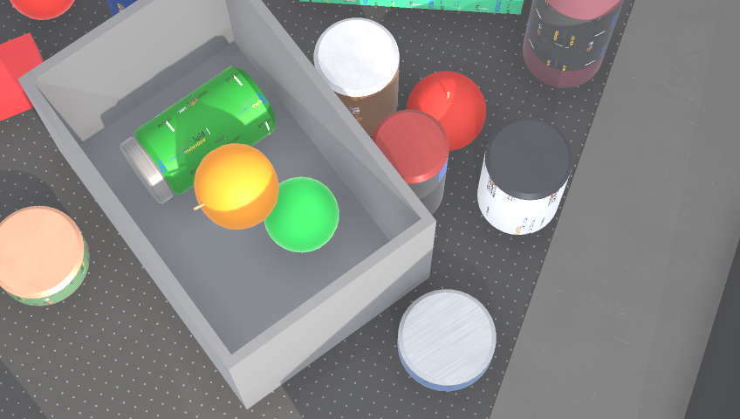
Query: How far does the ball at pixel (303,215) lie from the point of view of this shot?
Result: Approx. 1.30 m
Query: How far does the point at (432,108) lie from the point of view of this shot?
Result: Approx. 1.34 m
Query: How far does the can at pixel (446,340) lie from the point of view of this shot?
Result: Approx. 1.30 m
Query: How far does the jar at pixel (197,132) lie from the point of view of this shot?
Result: Approx. 1.32 m
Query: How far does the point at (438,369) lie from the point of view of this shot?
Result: Approx. 1.29 m
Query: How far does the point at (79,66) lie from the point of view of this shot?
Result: Approx. 1.26 m
